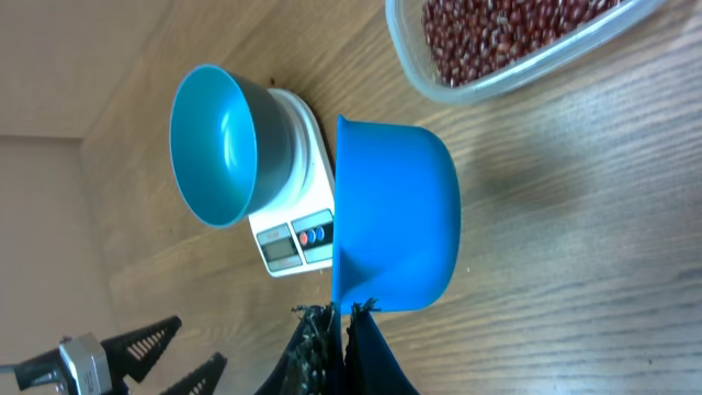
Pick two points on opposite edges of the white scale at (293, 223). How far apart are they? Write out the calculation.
True span ≈ 21.5 cm
Edge pixels: (289, 274), (297, 96)
Span in the image = √((297 − 289)² + (274 − 96)²) = 178 px
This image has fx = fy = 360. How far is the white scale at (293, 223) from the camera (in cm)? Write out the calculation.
Distance = focal length × true span ÷ span in the image = 360 × 21.5 ÷ 178 = 43.5 cm
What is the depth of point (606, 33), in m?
0.185
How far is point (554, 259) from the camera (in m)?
0.272
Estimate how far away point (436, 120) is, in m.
0.319
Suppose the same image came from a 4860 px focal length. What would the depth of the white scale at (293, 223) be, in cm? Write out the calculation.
Distance = focal length × true span ÷ span in the image = 4860 × 21.5 ÷ 178 = 587.0 cm
